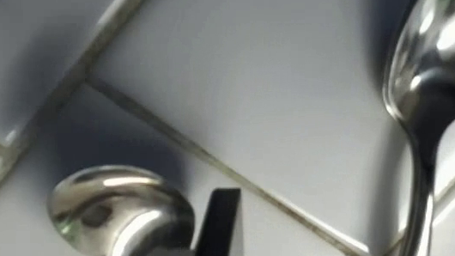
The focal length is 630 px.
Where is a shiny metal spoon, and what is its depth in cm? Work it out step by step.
Pixel: (121, 215)
Edge pixels: (63, 236), (178, 192)
Apparent size = √((178 − 63)² + (236 − 192)²) = 123 px
Real size ≈ 2.8 cm
Distance = focal length × real size / apparent size = 630 × 2.8 / 123 = 14.3 cm
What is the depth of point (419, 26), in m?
0.150
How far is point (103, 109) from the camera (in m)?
0.151
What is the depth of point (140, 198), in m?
0.148
